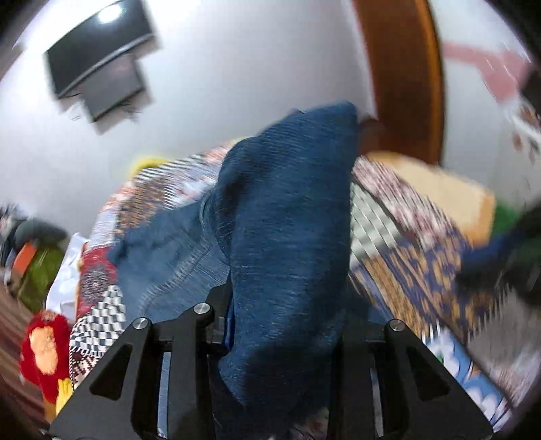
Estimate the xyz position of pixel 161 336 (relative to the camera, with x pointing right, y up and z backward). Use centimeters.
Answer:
(-4.1, -4.4, -6.0)

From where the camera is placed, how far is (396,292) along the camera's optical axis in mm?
193

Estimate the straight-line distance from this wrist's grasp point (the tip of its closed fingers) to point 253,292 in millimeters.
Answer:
61

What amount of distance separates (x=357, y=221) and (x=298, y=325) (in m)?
0.252

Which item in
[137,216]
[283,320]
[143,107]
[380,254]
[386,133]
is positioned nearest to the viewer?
[283,320]

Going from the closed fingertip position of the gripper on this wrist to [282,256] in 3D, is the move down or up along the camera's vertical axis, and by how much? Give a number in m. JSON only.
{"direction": "up", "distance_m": 0.021}

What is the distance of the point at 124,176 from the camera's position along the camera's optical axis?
114.3 cm

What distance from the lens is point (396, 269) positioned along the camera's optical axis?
21.3cm

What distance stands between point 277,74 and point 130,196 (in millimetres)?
1362

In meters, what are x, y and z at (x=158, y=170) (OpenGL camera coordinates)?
(-0.383, 0.161, -0.616)

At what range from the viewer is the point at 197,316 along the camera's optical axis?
0.228ft

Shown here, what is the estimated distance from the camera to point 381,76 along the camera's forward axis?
1.440 meters

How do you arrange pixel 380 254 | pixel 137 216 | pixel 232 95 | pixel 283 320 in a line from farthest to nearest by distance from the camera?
pixel 232 95
pixel 137 216
pixel 380 254
pixel 283 320

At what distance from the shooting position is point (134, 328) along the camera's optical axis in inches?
2.22

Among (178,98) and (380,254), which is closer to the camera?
(380,254)

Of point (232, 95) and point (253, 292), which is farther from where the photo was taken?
point (232, 95)

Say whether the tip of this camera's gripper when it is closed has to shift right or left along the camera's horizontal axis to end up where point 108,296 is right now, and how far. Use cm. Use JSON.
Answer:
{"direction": "left", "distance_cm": 32.1}

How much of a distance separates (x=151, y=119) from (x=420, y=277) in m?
1.469

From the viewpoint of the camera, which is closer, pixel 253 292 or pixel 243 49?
pixel 253 292

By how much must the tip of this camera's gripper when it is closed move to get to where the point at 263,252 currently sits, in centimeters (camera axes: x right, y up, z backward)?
(-0.2, 2.2, 5.8)

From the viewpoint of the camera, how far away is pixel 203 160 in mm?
637

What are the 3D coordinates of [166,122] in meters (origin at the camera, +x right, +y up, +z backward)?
(-0.683, 0.625, -1.129)

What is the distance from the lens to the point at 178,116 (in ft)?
3.773

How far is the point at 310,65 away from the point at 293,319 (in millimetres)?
1853

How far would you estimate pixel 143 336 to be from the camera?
0.053 metres

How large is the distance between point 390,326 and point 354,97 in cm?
220.8

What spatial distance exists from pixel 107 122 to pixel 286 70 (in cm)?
133.3
